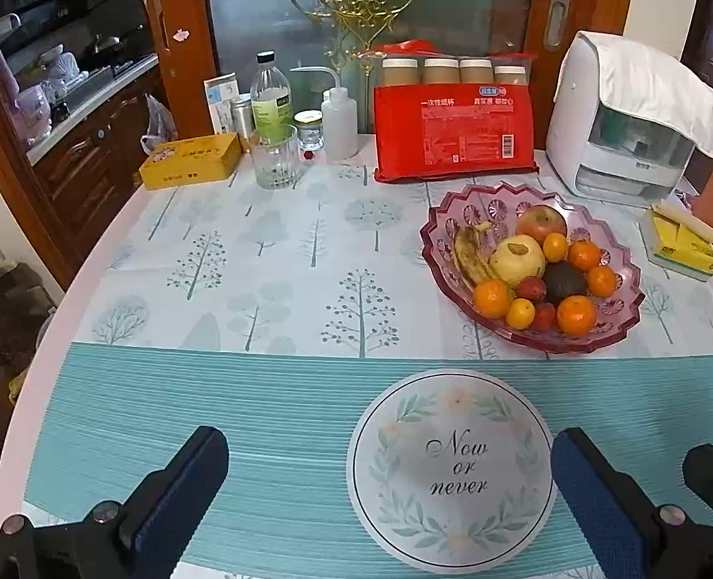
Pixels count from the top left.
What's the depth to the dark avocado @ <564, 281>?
15.5 in
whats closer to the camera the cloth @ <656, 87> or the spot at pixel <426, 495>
the spot at pixel <426, 495>
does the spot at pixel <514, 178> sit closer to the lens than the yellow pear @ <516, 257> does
nope
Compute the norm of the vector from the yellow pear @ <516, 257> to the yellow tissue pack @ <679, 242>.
13.0 in
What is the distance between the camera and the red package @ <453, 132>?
21.9 in
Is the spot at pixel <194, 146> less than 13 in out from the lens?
nope
